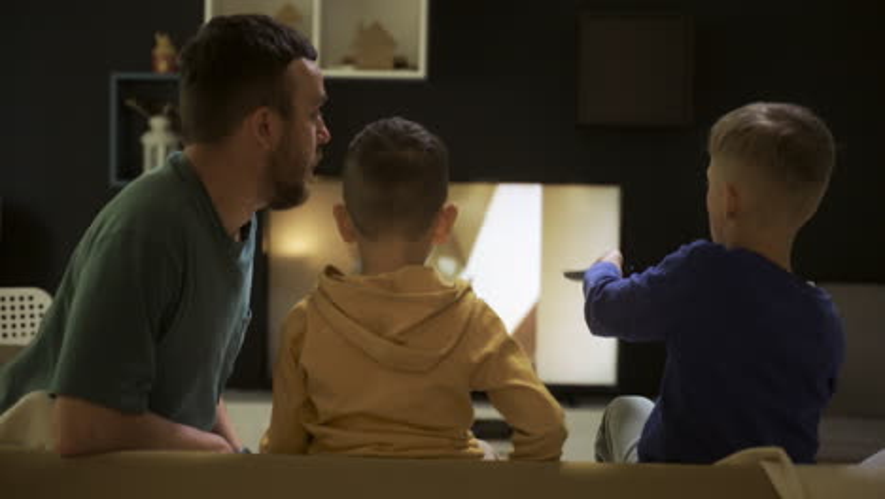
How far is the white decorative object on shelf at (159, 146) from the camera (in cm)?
412.9
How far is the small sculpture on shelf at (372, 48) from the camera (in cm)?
407.0
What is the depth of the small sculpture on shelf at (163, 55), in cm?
412.1
